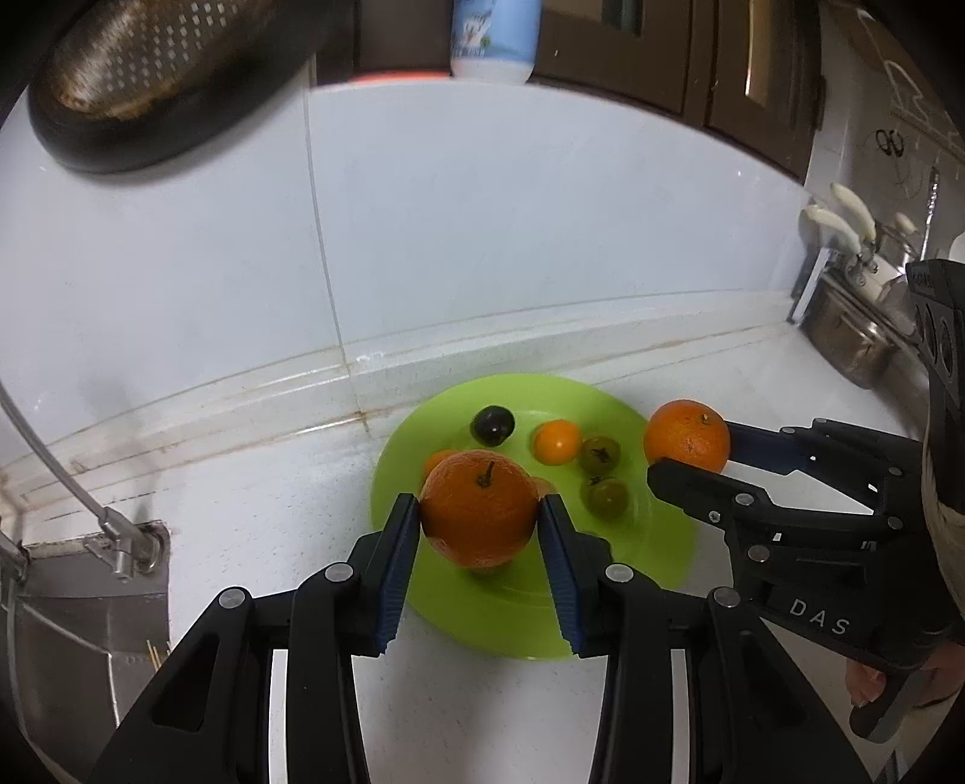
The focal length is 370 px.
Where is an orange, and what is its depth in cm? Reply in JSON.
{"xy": [477, 505], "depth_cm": 10.0}
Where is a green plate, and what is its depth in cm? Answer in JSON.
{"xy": [504, 613], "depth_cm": 18.0}
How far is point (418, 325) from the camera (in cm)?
27.4
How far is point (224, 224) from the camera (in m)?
0.164
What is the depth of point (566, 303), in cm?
31.3
